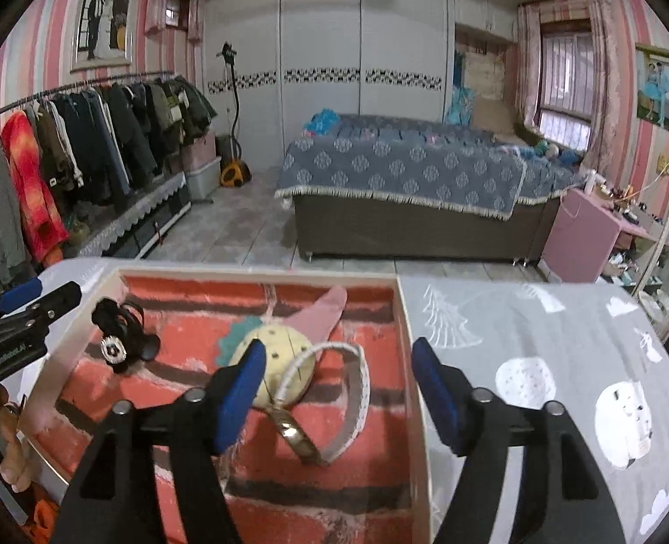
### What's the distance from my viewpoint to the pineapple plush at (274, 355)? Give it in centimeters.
about 16.4 centimeters

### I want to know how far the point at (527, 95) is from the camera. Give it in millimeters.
about 1978 millimeters

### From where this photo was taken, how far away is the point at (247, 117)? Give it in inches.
about 111.2 inches

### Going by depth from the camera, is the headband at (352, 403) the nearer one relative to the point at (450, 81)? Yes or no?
yes

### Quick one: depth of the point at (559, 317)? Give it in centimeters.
about 22.0 centimeters

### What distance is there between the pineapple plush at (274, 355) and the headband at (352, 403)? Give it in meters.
about 0.062 meters

